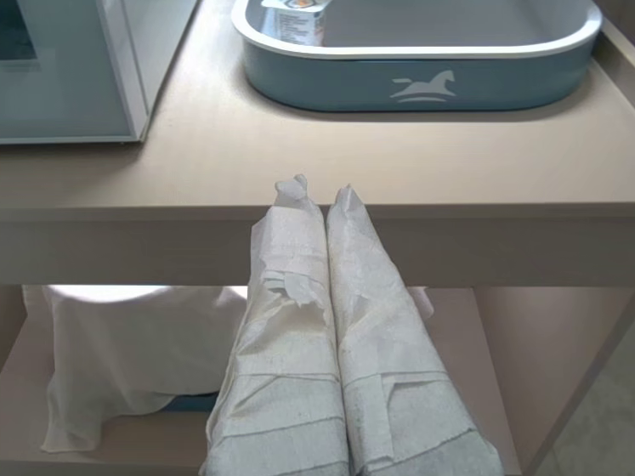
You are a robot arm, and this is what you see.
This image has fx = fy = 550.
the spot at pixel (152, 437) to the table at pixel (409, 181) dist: 594 mm
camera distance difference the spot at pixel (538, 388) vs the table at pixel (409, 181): 285 mm
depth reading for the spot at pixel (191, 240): 451 mm
